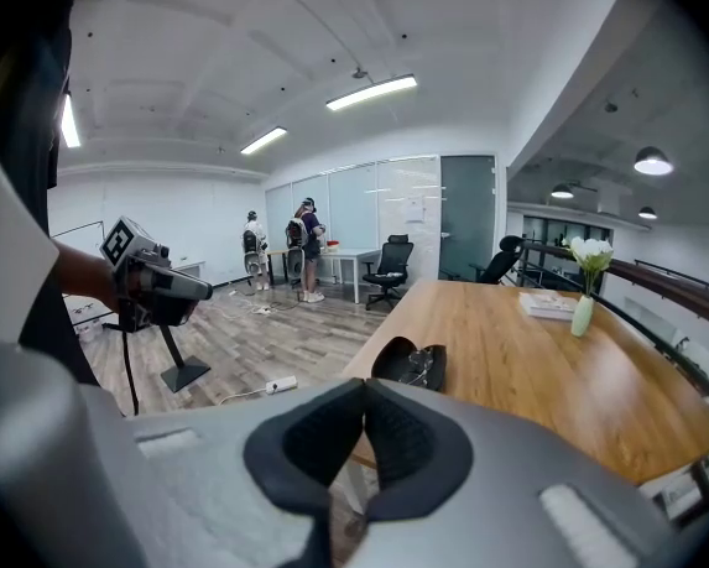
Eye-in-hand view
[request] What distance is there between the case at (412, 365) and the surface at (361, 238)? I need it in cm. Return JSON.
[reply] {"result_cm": 348.4}
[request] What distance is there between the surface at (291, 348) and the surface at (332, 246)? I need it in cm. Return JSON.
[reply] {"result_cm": 170.4}
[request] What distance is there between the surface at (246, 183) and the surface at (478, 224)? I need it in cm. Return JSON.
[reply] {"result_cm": 556.6}
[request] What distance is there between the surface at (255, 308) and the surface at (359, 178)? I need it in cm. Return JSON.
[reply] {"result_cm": 303.4}
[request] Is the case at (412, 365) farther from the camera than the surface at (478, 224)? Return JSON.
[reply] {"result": false}
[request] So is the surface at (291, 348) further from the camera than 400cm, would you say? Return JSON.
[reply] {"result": false}
